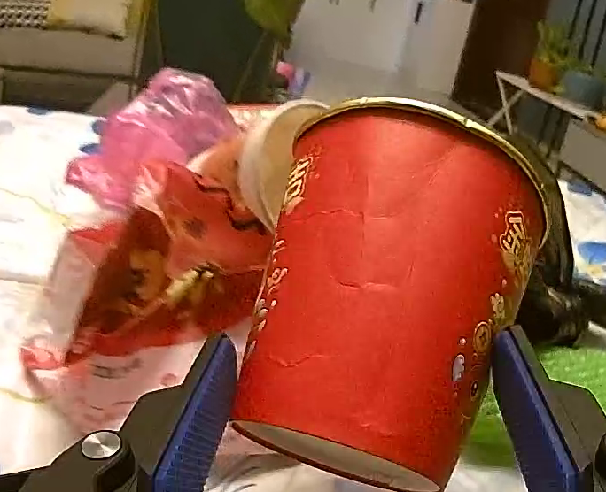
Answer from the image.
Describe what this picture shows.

A gripper with blue pads holds a red paper cup with gold markings upside down over a cluttered surface with a white patterned cover, with crumpled plastic bags behind it and a room with a sofa and potted plants in the background.

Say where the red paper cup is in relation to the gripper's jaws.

The red paper cup is between the gripper's two jaws.

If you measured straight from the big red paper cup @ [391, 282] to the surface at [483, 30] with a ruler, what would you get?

Approx. 458.6 cm.

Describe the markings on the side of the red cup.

The red cup has gold characters and small decorative designs printed on it.

